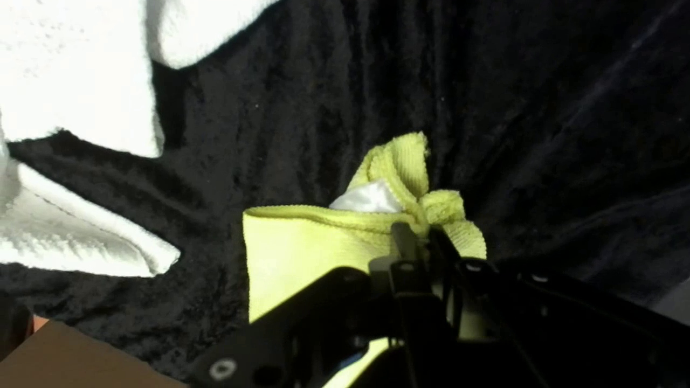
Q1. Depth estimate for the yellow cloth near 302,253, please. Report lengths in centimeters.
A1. Approximately 19 cm.

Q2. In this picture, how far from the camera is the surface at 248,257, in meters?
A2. 0.21 m.

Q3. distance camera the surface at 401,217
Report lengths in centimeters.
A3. It's roughly 17 cm from the lens.

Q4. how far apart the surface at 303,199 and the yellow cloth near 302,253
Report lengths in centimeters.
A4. roughly 3 cm

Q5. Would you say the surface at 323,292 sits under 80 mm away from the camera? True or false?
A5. false

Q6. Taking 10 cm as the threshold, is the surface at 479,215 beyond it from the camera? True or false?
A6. true

